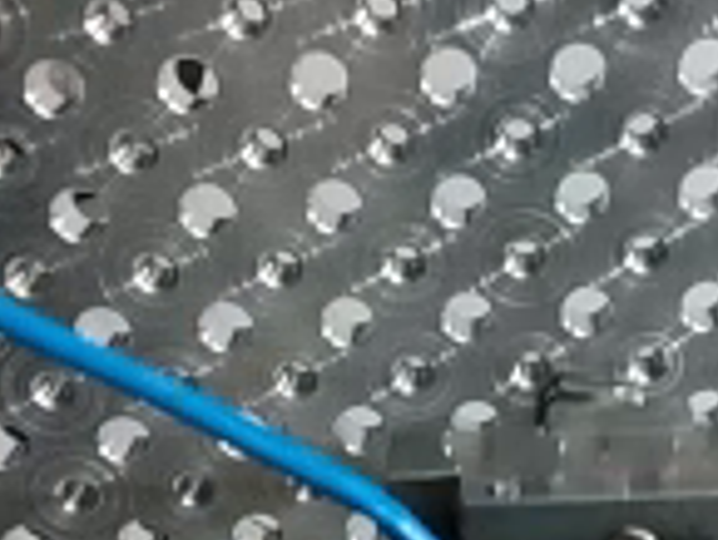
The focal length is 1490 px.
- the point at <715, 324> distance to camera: 10 inches.
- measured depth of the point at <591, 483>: 5 inches.
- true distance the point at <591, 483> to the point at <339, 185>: 5 inches.
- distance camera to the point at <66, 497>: 11 inches.
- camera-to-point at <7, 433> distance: 10 inches.
